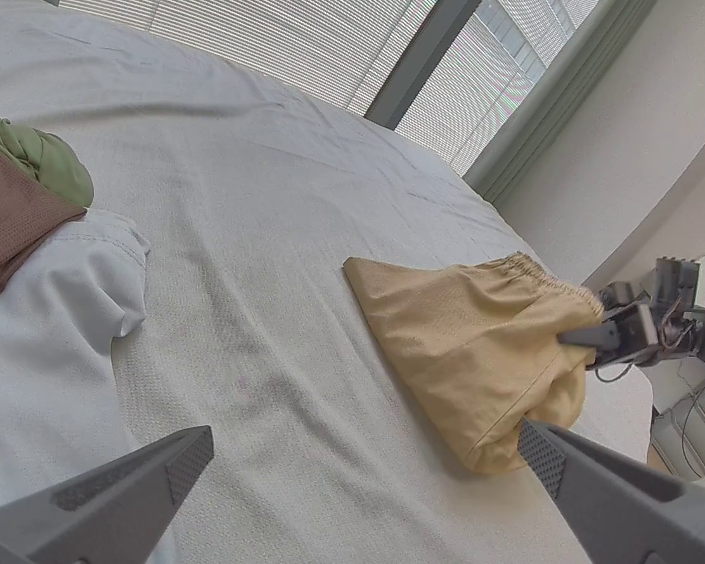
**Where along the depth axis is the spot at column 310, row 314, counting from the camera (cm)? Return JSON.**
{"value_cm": 31.0}

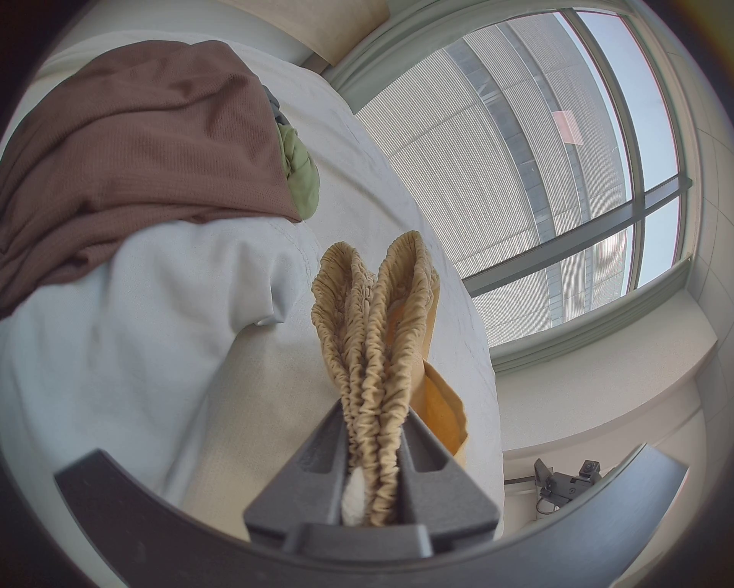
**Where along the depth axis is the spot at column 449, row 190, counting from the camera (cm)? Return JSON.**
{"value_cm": 102.0}

